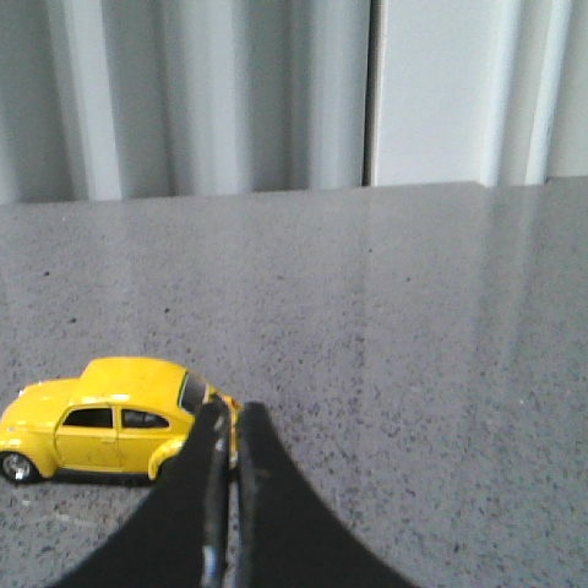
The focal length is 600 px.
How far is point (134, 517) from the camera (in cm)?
7.7
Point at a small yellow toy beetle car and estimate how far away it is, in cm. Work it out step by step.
Pixel: (123, 417)
Opposite edges: (110, 358), (113, 471)
Apparent size = √((113 - 110)² + (471 - 358)²) = 113 px
True size ≈ 4.7 cm
Depth = focal length · true size / apparent size = 600 · 4.7 / 113 = 25.0 cm
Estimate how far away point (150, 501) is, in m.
0.08
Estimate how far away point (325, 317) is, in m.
0.37
